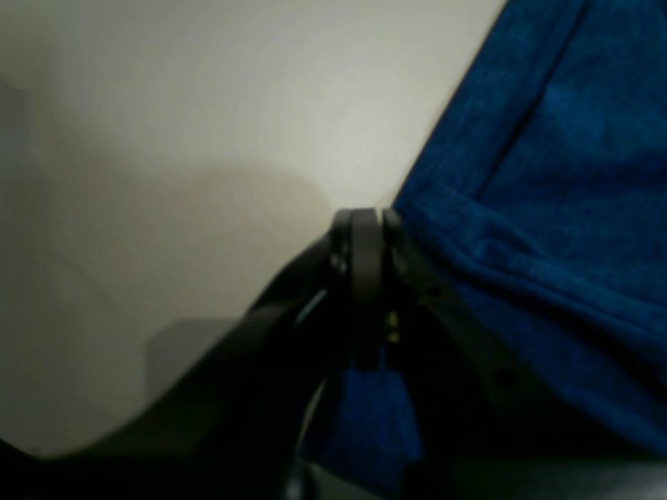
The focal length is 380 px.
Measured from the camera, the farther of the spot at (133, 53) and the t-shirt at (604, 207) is the spot at (133, 53).
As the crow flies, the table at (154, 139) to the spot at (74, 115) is 4.0 centimeters.
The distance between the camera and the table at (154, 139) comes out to 15.3 centimeters.
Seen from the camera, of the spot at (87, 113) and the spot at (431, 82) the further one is the spot at (87, 113).
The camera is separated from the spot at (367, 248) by 9.9 centimeters.
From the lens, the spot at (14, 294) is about 16.1 centimeters away.
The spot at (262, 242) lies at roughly 13.7 centimeters from the camera.
